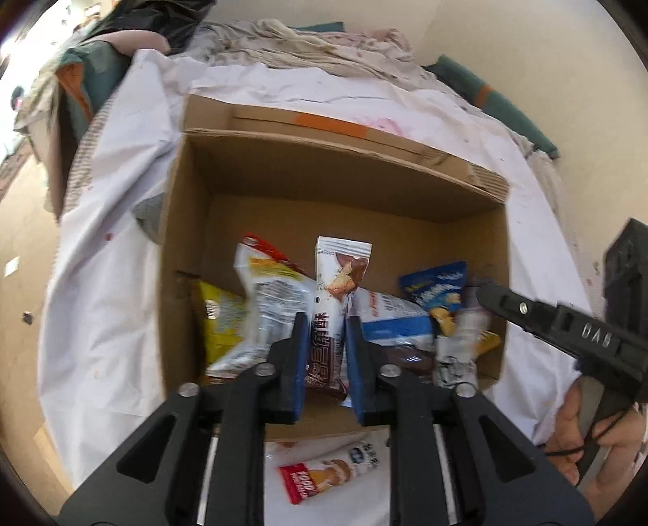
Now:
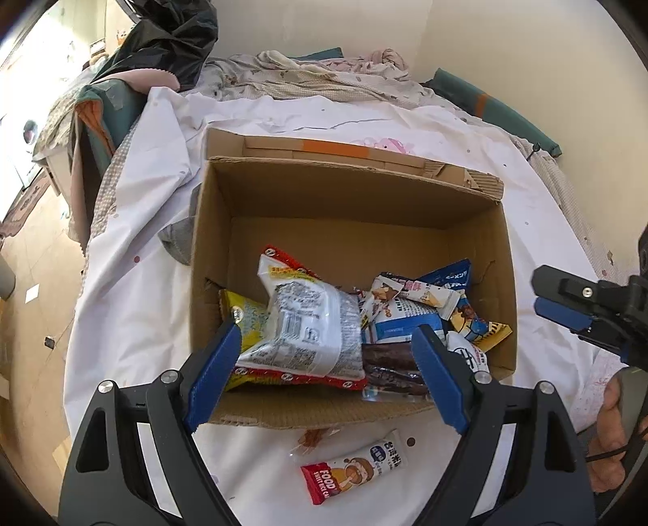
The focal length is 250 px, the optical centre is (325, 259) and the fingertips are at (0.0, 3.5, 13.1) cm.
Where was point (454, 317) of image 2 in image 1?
[444, 322]
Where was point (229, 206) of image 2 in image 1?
[207, 182]
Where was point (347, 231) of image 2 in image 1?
[337, 219]
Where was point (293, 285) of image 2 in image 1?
[275, 284]
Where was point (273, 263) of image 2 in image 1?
[253, 253]
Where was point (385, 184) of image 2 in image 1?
[384, 173]
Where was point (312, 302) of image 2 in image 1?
[296, 304]
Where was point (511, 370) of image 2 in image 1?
[495, 379]
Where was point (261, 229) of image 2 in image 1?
[243, 211]
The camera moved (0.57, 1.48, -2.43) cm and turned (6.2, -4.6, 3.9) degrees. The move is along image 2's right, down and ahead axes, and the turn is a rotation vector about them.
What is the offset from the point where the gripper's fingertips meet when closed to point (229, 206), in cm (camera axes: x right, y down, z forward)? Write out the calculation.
Match in image 1: (207, 182)
Lens distortion: too large to triangulate
Depth ≈ 22.8 cm
Right of the camera ≈ -9.4 cm
Down from the camera ≈ -5.2 cm
From the fingertips = (right, down, depth) − fingertips = (-9.4, -5.2, 22.8) − (0.0, 3.5, 13.1) = (-9.4, -8.7, 9.7) cm
Between the fingers? no
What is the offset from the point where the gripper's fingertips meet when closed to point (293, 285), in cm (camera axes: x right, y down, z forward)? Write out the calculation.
Match in image 1: (275, 284)
Lens distortion: small
Corrected for the turn = (275, 284) rotated by (-6.2, 4.6, -3.9) degrees = (298, 314)
Disparity in y = 314 − 285 = 29 px
Pixels from centre = 314 − 259 = 55 px
Depth = (focal length × move down − pixels from centre × move ahead) / disparity = (250 × 1.48 − 55 × (-2.43)) / 29 = (370 − (-133.65)) / 29 = 503.65 / 29 = 17.4 cm
Right of the camera = (x − centre x) × depth / focal length = (293 − 325) × 17.4 / 250 = -2.2 cm
Down from the camera = (y − centre y) × depth / focal length = (285 − 259) × 17.4 / 250 = 1.8 cm
From the fingertips = (right, down, depth) − fingertips = (-2.2, 1.8, 17.4) − (0.0, 3.5, 13.1) = (-2.2, -1.7, 4.3) cm
Between the fingers? no
